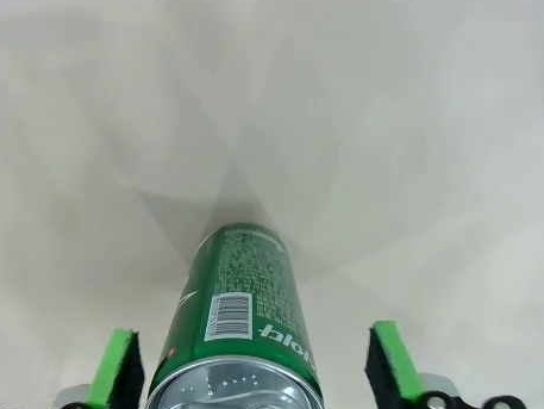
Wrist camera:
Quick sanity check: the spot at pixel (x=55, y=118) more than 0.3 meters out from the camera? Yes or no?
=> no
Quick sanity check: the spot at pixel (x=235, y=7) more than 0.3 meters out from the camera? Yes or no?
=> no
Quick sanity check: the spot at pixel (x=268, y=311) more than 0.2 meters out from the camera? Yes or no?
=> no
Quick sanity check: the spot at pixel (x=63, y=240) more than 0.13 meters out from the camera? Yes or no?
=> yes
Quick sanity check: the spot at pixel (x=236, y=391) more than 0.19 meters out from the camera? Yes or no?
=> no
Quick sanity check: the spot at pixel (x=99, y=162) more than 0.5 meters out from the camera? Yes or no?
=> no
